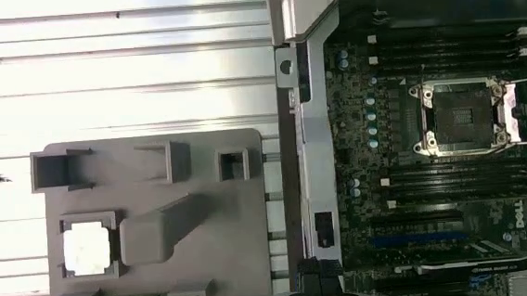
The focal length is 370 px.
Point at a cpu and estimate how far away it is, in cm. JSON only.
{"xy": [88, 246], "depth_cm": 34.6}
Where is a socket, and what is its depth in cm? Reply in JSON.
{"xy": [459, 116], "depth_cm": 36.0}
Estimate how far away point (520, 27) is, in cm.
36.5
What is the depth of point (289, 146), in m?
0.357
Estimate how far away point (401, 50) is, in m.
0.362
